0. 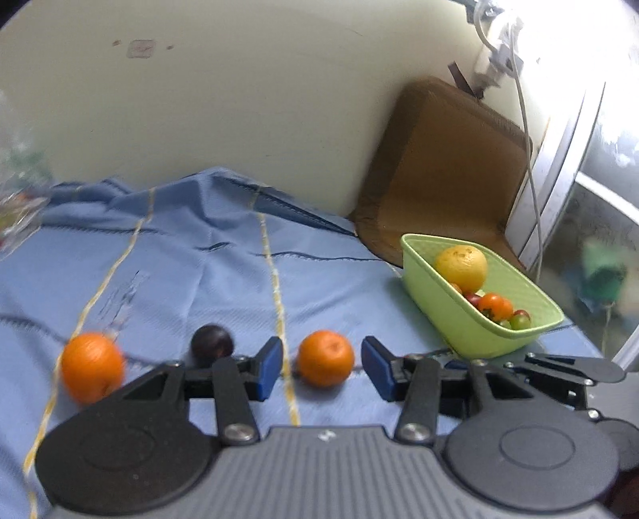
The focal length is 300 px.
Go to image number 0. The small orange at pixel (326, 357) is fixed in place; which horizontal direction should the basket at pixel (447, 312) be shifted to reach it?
left
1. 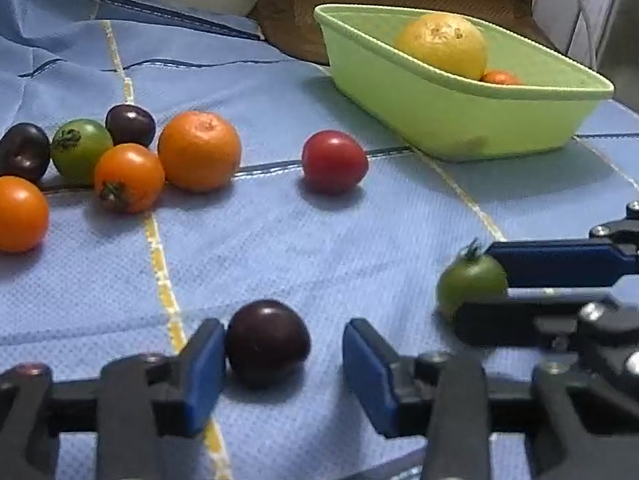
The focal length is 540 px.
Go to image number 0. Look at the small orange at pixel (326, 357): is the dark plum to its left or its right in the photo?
left
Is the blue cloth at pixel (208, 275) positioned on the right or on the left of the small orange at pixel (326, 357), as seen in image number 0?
left
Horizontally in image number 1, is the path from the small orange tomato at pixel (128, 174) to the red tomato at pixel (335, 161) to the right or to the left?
right
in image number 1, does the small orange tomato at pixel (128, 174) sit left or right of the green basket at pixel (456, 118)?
left
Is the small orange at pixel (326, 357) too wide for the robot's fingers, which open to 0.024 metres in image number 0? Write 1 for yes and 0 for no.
1
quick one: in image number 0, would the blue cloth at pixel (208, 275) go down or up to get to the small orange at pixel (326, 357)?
down
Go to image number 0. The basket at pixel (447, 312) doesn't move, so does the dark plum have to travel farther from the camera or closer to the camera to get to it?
farther
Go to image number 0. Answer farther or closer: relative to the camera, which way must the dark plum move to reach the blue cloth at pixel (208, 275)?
farther
